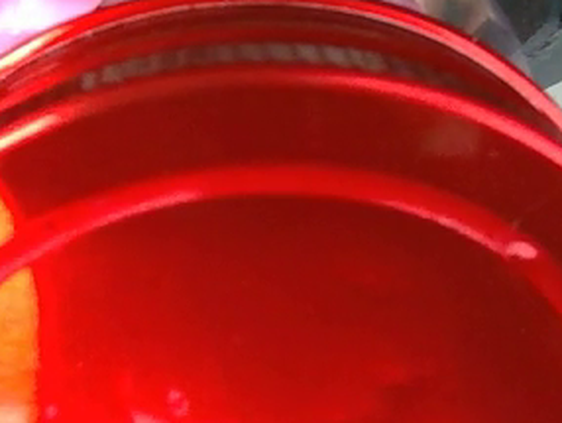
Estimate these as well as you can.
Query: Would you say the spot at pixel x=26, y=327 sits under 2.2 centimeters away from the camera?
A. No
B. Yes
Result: A
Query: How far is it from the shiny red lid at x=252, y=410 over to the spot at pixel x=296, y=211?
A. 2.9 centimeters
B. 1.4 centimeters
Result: B
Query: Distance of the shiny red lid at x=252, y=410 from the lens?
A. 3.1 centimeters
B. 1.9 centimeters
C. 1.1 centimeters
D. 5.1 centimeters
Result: D
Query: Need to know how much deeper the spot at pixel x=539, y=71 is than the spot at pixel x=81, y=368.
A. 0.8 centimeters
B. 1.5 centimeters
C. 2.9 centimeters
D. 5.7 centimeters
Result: D
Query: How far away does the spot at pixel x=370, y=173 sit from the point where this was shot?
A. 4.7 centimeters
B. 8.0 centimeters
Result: A
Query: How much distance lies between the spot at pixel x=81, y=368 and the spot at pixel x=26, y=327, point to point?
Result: 0.5 centimeters
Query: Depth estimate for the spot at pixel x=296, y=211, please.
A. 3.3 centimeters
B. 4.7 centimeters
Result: B
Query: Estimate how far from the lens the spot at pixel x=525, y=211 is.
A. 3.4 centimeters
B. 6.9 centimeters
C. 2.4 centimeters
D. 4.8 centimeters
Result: D
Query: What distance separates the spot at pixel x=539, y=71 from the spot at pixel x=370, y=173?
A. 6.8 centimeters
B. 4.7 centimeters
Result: A
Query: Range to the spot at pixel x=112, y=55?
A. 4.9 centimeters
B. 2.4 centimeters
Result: A
